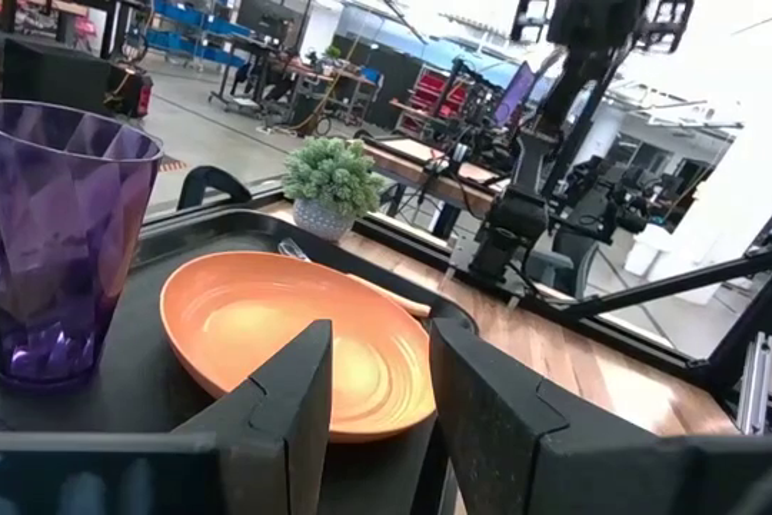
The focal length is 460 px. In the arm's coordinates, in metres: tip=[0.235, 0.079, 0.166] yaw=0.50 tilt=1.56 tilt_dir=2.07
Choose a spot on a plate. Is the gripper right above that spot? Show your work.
Plate: pixel (242, 298)
Going straight down, the gripper lands: below the picture
Error right in the picture ≈ -0.063 m
Error up in the picture ≈ 0.311 m
Picture right, in the arm's axes = (cos(yaw), sin(yaw)) = (cos(0.50), sin(0.50)) = (0.878, 0.479)
Picture up, in the arm's axes = (-sin(yaw), cos(yaw)) = (-0.479, 0.878)
Move = error right * picture right + error up * picture up = -0.063 * (0.878, 0.479) + 0.311 * (-0.479, 0.878) = (-0.204, 0.243) m
Target = tip + move = (0.235, 0.079) + (-0.204, 0.243) = (0.031, 0.322) m
Distance to move = sqrt((-0.204)^2 + 0.243^2) = 0.317 m
Lined up (within 0.02 m)? 0.317 >= 0.02, so no
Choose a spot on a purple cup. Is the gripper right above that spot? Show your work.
Purple cup: pixel (66, 163)
Going straight down, the gripper lands: below the picture
Error right in the picture ≈ -0.141 m
Error up in the picture ≈ 0.119 m
Picture right, in the arm's axes = (cos(yaw), sin(yaw)) = (cos(0.50), sin(0.50)) = (0.878, 0.479)
Picture up, in the arm's axes = (-sin(yaw), cos(yaw)) = (-0.479, 0.878)
Move = error right * picture right + error up * picture up = -0.141 * (0.878, 0.479) + 0.119 * (-0.479, 0.878) = (-0.181, 0.037) m
Target = tip + move = (0.235, 0.079) + (-0.181, 0.037) = (0.054, 0.116) m
Distance to move = sqrt((-0.181)^2 + 0.037^2) = 0.185 m
Lined up (within 0.02 m)? 0.185 >= 0.02, so no
